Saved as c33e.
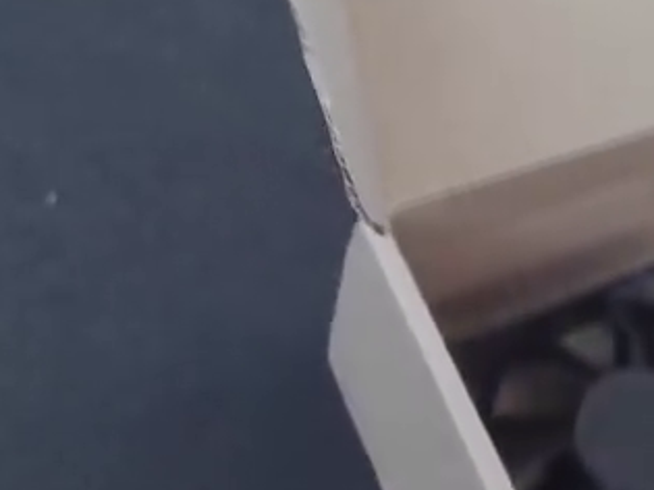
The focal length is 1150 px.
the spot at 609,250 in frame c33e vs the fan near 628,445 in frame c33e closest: The fan near 628,445 in frame c33e
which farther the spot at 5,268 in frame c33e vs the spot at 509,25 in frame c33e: The spot at 5,268 in frame c33e
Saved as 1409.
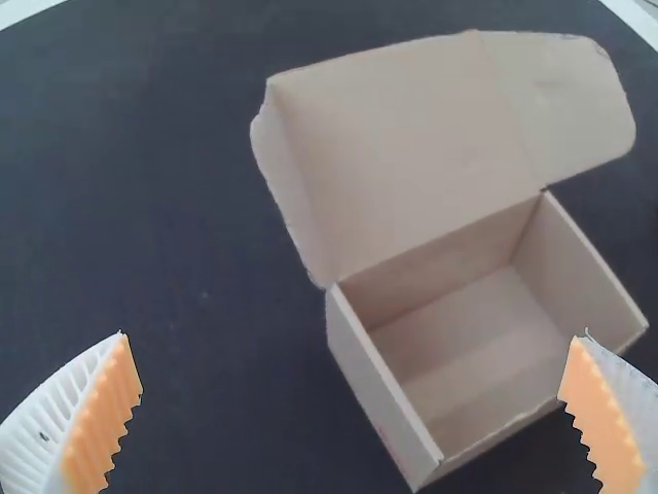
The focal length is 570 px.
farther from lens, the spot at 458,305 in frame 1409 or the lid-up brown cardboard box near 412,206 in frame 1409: The spot at 458,305 in frame 1409
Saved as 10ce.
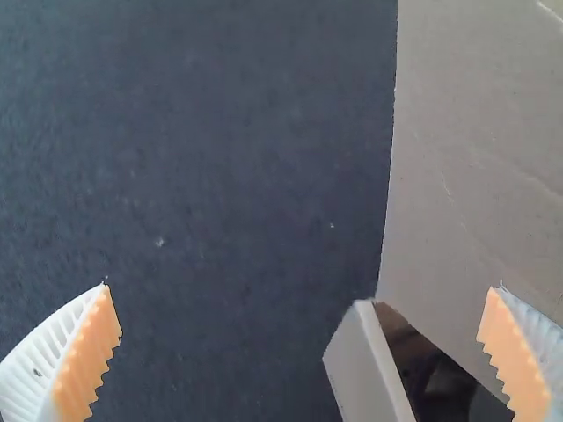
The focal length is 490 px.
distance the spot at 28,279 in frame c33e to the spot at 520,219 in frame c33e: 0.157 metres
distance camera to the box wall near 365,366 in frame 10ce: 0.170 metres
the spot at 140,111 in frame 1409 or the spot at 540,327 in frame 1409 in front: The spot at 540,327 in frame 1409
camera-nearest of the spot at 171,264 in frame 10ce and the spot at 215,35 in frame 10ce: The spot at 171,264 in frame 10ce
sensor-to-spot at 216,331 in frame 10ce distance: 0.239 metres
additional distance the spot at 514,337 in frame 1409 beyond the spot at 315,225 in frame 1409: 0.098 metres
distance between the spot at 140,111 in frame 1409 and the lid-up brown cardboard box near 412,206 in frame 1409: 0.349 metres
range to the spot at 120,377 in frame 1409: 0.115 metres
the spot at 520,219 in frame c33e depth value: 0.323 metres
